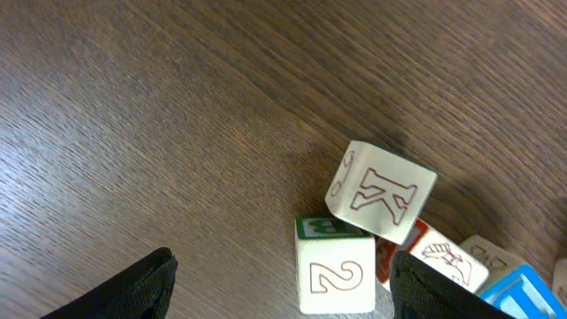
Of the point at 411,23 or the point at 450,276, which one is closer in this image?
the point at 450,276

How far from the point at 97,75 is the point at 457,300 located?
0.161 metres

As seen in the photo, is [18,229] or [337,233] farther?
[18,229]

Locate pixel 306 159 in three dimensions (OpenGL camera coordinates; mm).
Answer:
(12, 0, -137)

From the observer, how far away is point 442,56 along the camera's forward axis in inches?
5.18

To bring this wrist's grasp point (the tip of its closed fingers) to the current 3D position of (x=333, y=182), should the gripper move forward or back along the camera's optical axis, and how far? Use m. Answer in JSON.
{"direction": "forward", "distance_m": 0.036}

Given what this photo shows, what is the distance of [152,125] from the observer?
136 mm

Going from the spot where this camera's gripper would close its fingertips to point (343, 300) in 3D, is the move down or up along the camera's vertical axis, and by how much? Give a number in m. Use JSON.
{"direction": "down", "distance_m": 0.020}

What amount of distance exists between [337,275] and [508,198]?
95 millimetres

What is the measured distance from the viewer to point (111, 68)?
134mm

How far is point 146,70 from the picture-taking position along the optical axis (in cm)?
13.4

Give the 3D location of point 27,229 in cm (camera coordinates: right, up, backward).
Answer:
(-12.6, -3.5, -14.2)

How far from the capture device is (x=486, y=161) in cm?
13.6

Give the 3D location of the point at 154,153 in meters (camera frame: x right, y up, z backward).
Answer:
(-0.061, 0.002, -0.138)

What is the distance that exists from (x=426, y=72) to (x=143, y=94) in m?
0.133

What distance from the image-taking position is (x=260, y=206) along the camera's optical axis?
139mm

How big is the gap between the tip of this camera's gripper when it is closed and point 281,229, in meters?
0.045

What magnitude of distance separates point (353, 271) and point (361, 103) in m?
0.074

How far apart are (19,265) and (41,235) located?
0.78 inches

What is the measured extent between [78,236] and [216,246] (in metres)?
0.069

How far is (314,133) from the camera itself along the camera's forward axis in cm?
13.6

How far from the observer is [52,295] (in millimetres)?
145

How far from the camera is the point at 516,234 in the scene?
0.139m

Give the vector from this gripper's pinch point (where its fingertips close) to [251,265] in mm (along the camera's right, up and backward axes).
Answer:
(-15, -18, -47)
